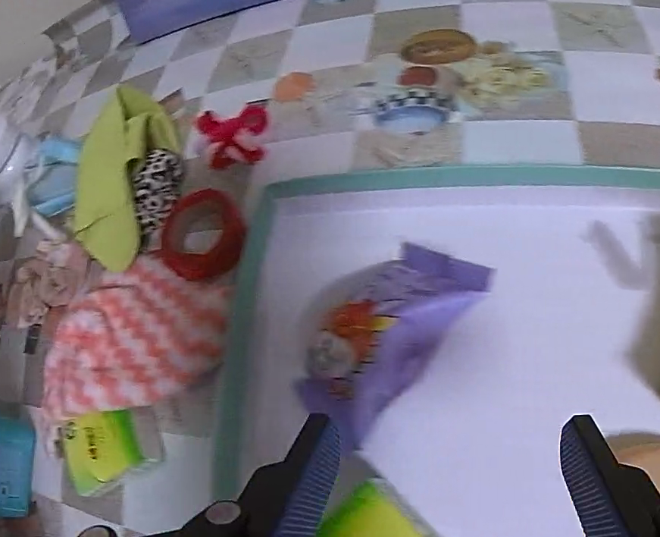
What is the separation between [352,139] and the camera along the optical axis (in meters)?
0.27

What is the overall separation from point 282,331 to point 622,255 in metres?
0.17

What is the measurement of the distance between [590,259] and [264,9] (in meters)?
0.35

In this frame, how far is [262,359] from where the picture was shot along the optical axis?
0.23 m

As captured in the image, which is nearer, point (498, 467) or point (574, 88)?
point (498, 467)

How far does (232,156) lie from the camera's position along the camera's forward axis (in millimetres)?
287

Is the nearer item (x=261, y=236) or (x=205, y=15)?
(x=261, y=236)

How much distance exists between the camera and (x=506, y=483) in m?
0.17

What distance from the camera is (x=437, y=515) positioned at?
177mm

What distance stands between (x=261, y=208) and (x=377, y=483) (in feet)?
0.47

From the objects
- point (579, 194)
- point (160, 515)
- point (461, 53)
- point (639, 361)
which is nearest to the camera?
point (639, 361)

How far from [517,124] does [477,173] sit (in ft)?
0.20

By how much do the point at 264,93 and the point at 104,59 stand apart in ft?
0.93

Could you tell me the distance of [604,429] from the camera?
0.17 meters

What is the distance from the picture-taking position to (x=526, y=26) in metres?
0.27

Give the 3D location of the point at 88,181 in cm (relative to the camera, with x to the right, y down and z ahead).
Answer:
(-16.8, -5.9, 28.4)

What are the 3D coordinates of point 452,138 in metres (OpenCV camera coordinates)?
(0.067, -0.075, 0.252)

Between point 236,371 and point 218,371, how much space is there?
36mm

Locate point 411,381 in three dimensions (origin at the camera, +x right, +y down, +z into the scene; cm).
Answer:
(3.5, 4.9, 19.6)

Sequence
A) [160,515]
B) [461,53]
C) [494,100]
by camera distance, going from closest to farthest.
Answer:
[160,515], [494,100], [461,53]

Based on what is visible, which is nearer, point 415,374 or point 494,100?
point 415,374

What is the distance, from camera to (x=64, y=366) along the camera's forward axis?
24.3 cm

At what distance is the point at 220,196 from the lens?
272mm
